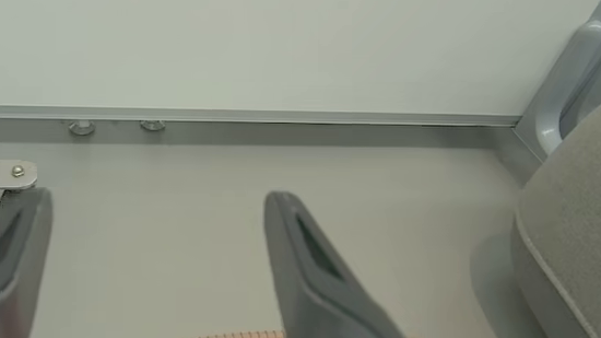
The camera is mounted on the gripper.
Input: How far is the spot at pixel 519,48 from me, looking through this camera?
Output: Around 810 mm
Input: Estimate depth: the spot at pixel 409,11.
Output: Around 715 mm
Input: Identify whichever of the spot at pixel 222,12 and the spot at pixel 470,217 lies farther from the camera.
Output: The spot at pixel 470,217
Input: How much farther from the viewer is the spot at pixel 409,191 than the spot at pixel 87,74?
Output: Around 201 mm
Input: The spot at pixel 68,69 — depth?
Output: Around 615 mm
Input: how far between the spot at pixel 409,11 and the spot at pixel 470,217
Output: Around 294 mm
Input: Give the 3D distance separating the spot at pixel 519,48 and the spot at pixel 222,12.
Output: Around 410 mm
